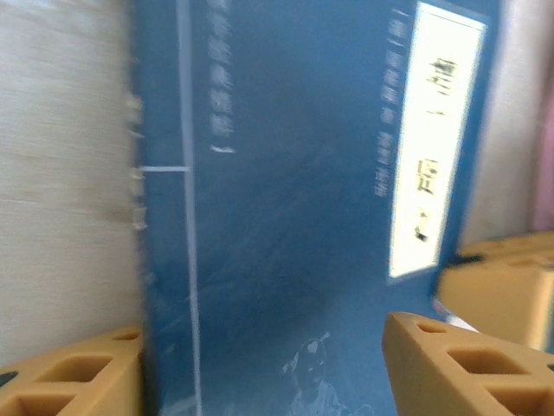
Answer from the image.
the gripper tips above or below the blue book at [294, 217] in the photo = below
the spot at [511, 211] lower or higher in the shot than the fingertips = higher
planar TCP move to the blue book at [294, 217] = right by 0 centimeters; up by 3 centimeters
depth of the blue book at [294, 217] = 9 centimeters
